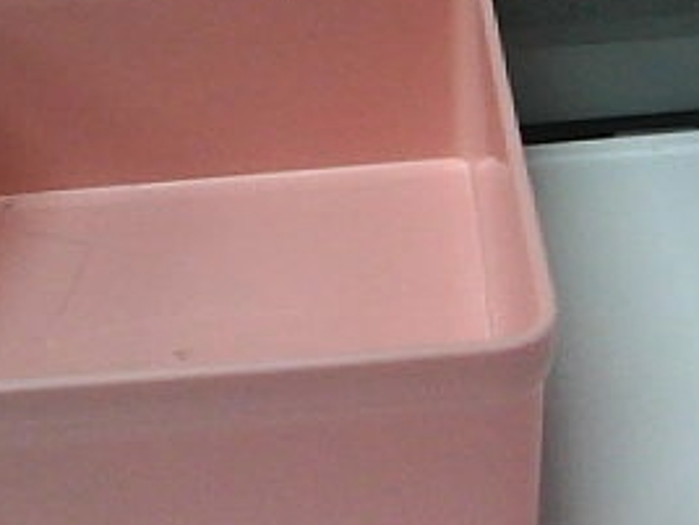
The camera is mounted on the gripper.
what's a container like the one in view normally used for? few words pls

storing or sorting small items

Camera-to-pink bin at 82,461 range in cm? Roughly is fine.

The pink bin at 82,461 sits about 28 centimetres away.

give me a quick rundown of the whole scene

A pink plastic bin fills most of the left and center, seen from above at an angle, with its inside floor visible and nothing in it apart from a tiny dark speck. To the right is a pale, flat surface, with a dark strip and a greyish area behind it at the top.

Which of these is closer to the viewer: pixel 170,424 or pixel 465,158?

That's pixel 170,424.

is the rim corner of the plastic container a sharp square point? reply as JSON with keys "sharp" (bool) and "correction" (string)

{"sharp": false, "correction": "The rim corner is rounded, not a sharp point."}

